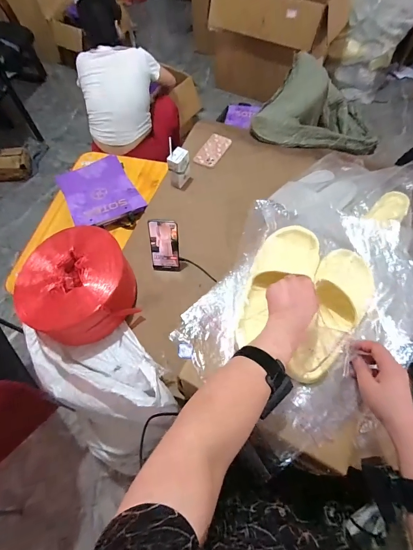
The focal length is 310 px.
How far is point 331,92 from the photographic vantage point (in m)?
1.419

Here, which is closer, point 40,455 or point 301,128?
point 301,128

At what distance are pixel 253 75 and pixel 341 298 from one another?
240.5 cm

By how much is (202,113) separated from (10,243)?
66.16 inches

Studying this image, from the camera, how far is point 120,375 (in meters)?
0.740

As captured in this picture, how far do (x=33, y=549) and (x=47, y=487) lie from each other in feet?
0.699

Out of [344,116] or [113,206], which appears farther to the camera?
[344,116]

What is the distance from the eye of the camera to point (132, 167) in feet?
3.580

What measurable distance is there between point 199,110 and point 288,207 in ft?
6.167

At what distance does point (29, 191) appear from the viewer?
6.594ft

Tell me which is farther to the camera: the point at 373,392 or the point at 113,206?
the point at 113,206

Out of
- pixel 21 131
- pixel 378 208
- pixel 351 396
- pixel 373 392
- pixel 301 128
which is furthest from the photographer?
pixel 21 131

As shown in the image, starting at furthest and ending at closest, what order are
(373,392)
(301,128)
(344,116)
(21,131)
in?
1. (21,131)
2. (344,116)
3. (301,128)
4. (373,392)

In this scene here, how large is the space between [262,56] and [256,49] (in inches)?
2.35

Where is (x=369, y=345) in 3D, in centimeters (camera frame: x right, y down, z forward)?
(26.2, 11.3, 49.2)

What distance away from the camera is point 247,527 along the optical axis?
0.336 meters

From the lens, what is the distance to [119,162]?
3.603 ft

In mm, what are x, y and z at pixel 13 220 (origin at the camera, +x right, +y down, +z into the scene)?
(-1194, -336, 1888)

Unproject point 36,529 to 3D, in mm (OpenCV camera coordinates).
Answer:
(-708, 1059, 1269)

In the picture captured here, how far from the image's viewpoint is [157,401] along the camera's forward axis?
1.787ft

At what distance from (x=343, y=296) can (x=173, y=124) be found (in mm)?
1619

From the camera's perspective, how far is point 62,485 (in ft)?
4.405

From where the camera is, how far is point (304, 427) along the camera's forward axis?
0.472 meters
